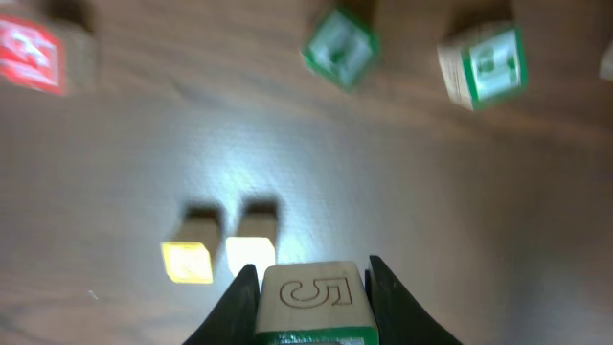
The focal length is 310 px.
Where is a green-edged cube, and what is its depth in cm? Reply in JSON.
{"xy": [341, 49], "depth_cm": 15.8}
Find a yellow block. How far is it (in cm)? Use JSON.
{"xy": [186, 255], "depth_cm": 21.2}
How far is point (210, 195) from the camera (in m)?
0.226
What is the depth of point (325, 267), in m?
0.087
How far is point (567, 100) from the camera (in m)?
0.198
